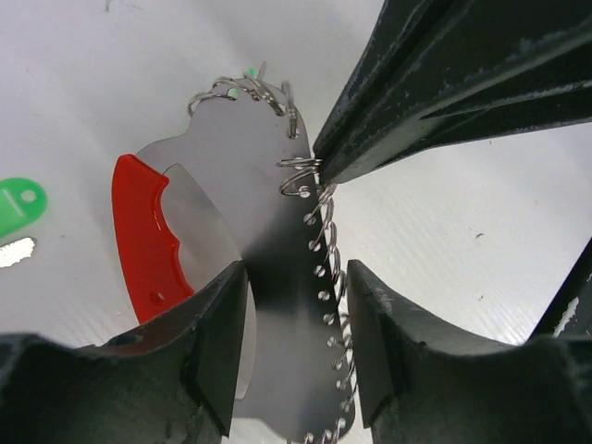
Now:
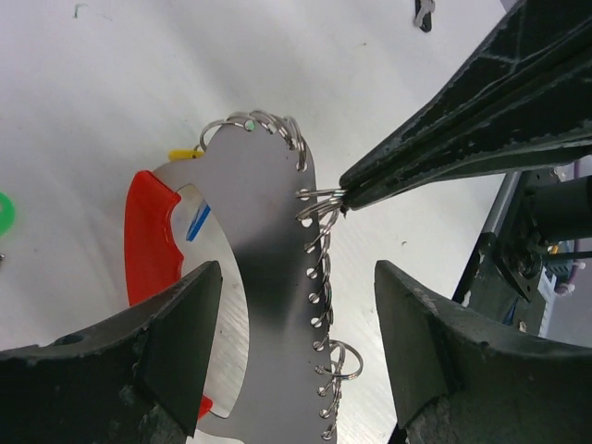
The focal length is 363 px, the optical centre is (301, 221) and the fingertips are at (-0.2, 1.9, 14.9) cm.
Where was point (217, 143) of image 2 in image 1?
[200, 118]
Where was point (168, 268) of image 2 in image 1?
[165, 255]
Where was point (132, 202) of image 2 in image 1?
[118, 188]
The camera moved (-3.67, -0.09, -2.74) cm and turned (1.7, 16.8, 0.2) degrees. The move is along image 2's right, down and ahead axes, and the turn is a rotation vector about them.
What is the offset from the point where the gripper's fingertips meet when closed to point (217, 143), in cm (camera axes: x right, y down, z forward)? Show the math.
In image 1: (200, 118)
Lens distortion: small
With the camera's turn undone = (200, 118) rotated by (-1.7, -16.8, -0.2) degrees = (72, 117)
Parallax in x = 72 - 217 = -145 px
Pixels from centre = 72 - 301 = -229 px
Depth = (focal length × move right - pixels from centre × move ahead) / parallax = (363 × (-3.67) - (-229) × (-2.74)) / (-145) = (-1332.21 - 627.46) / (-145) = -1959.67 / (-145) = 13.5 cm
Right of the camera = (x - centre x) × depth / focal length = (217 - 301) × 13.5 / 363 = -3.1 cm
Down from the camera = (y - centre y) × depth / focal length = (143 - 221) × 13.5 / 363 = -2.9 cm
Offset = (right, down, depth) - fingertips = (-3.1, -2.9, 13.5) - (-0.2, 1.9, 14.9) = (-2.9, -4.8, -1.4) cm
Between the fingers? no
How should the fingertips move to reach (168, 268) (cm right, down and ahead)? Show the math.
In image 1: (165, 255)
Lens distortion: small
With the camera's turn undone = (165, 255) rotated by (-1.7, -16.8, -0.2) degrees = (23, 274)
Parallax in x = 23 - 168 = -145 px
Pixels from centre = 23 - 301 = -278 px
Depth = (focal length × move right - pixels from centre × move ahead) / parallax = (363 × (-3.67) - (-278) × (-2.74)) / (-145) = (-1332.21 - 761.72) / (-145) = -2093.93 / (-145) = 14.4 cm
Right of the camera = (x - centre x) × depth / focal length = (168 - 301) × 14.4 / 363 = -5.3 cm
Down from the camera = (y - centre y) × depth / focal length = (268 - 221) × 14.4 / 363 = 1.9 cm
Offset = (right, down, depth) - fingertips = (-5.3, 1.9, 14.4) - (-0.2, 1.9, 14.9) = (-5.1, 0.0, -0.5) cm
Between the fingers? no
